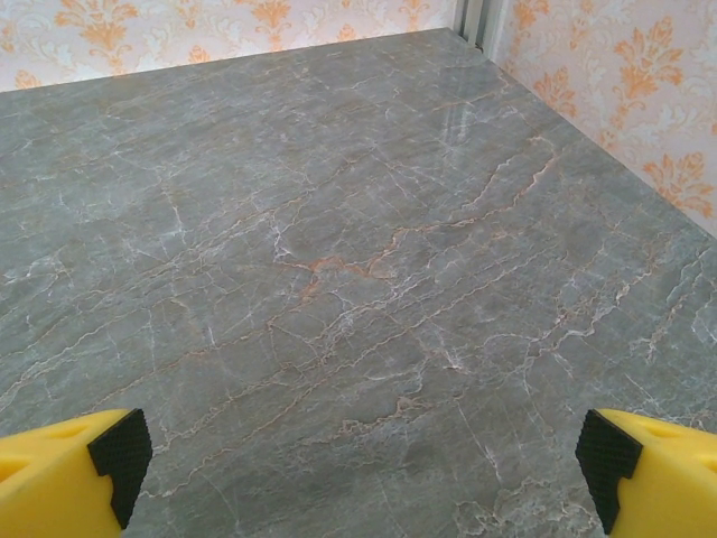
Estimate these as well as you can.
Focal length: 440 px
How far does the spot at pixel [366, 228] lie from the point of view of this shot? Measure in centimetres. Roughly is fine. 24 centimetres or so.
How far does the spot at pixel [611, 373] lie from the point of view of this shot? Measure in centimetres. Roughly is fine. 18 centimetres or so.
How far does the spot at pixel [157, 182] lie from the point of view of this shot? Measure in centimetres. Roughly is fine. 27 centimetres or so.
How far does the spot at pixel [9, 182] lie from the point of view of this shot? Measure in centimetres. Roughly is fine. 27 centimetres or so.
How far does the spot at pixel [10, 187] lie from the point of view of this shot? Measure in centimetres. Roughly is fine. 26 centimetres or so.
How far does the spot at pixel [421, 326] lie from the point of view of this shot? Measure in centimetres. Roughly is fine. 20 centimetres or so.
